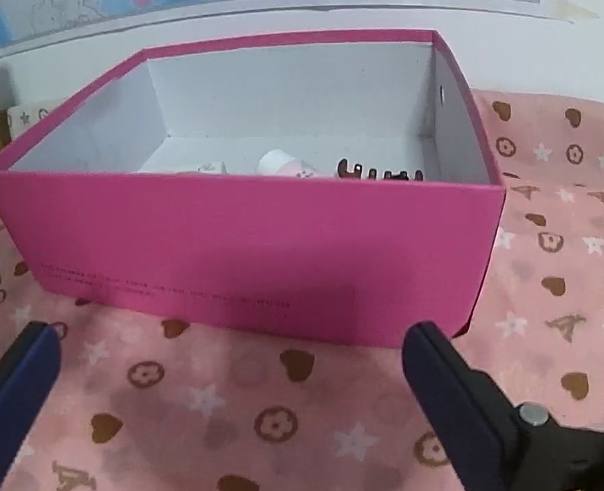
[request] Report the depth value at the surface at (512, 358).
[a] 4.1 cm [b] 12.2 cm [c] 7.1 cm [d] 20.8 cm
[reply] d
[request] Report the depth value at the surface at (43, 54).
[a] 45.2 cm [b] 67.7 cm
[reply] a
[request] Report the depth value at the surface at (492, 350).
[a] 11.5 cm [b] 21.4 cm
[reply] b
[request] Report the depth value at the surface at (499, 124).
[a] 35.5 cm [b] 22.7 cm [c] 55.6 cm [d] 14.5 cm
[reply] a
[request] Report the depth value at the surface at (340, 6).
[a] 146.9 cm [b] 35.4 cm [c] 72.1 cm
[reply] b
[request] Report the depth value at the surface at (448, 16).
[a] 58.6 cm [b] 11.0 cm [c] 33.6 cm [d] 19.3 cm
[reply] c
